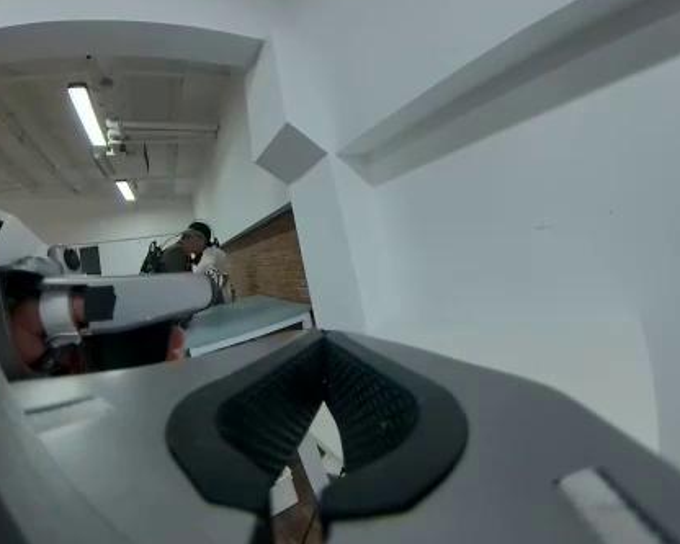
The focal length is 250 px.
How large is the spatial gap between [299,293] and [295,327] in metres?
0.266

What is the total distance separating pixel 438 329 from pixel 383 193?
0.546 meters

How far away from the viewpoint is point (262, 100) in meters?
0.891

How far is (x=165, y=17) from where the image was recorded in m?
0.523

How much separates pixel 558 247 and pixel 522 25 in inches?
21.02

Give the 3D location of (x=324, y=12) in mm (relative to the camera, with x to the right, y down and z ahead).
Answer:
(-57, -1055, 659)

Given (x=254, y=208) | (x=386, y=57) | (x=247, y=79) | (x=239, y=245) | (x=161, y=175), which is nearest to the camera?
(x=386, y=57)

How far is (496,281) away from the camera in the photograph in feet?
2.239

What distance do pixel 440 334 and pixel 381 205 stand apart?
52.6 centimetres

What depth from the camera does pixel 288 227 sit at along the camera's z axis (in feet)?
5.675

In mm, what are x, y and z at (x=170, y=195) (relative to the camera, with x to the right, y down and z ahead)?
(-3795, -1541, 4634)

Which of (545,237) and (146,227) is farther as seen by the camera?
(146,227)

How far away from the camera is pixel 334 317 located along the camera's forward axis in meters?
1.064

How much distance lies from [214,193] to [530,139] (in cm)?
333.5

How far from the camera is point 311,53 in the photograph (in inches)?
31.08

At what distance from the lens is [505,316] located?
683 mm

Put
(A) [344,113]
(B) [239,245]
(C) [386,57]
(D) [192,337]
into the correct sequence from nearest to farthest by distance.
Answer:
(C) [386,57], (A) [344,113], (D) [192,337], (B) [239,245]

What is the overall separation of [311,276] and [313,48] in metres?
1.048

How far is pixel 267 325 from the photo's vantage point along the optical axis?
4.892 ft

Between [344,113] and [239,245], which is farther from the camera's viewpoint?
[239,245]

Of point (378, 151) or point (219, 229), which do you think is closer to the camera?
point (378, 151)

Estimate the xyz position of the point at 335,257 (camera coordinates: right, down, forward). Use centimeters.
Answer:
(-1.5, -5.6, 96.5)

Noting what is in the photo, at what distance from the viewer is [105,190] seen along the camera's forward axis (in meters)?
3.513
